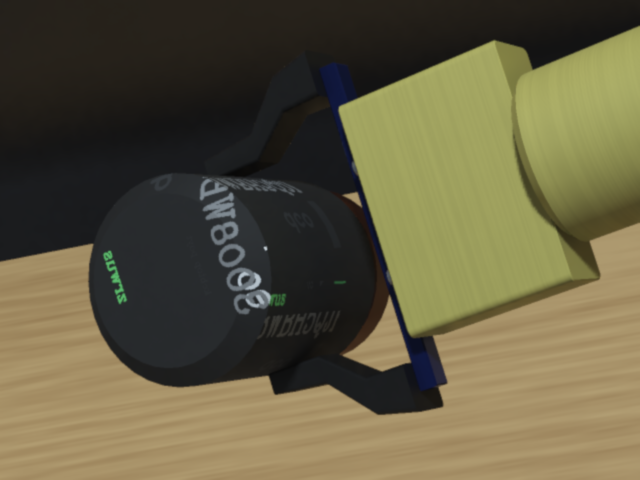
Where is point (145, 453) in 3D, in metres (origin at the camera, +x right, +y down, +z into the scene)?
(-0.089, 0.109, 0.909)

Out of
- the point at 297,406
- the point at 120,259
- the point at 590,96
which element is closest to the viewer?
the point at 590,96

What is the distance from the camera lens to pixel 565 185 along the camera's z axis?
0.483 m

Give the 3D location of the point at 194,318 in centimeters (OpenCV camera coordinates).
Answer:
(-3.6, 2.2, 50.7)

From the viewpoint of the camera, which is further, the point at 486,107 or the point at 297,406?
the point at 297,406

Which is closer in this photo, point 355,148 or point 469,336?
point 355,148

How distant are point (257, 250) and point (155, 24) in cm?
49.8

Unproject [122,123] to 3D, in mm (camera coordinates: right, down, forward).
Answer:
(-115, -68, 1033)

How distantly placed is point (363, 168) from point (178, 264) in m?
0.061

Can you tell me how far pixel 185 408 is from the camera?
3.027 ft

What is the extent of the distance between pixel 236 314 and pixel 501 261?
0.076m

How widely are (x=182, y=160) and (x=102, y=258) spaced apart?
1.765 ft

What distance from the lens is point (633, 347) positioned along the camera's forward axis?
880mm

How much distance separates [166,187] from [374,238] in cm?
6.4

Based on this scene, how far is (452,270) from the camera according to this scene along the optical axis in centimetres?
50.8

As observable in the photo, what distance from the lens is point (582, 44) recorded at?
100.1 cm

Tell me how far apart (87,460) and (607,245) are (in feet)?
0.956

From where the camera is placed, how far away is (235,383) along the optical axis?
92.6cm

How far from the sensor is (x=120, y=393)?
940 mm

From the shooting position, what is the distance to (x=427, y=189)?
0.511 meters

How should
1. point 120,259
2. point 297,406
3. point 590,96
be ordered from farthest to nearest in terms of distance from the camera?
1. point 297,406
2. point 120,259
3. point 590,96

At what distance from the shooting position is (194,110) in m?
1.028

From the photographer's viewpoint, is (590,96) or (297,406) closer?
(590,96)
